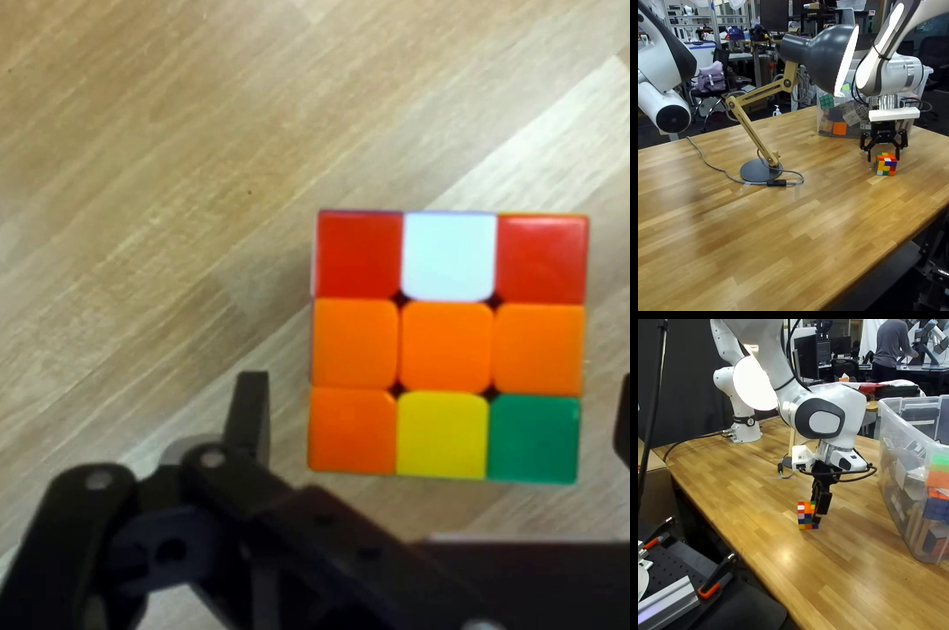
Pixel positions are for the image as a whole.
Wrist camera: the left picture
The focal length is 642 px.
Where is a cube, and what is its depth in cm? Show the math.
Location: (447, 345)
Opposite edges: (311, 340), (582, 349)
Size in the image = sqrt((582 - 311)^2 + (349 - 340)^2) = 271 px
Real size: about 5.7 cm
Distance = focal length * real size / size in the image = 642 * 5.7 / 271 = 13.5 cm
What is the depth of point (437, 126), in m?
0.19
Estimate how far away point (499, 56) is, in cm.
18.6
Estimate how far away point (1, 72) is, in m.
0.20
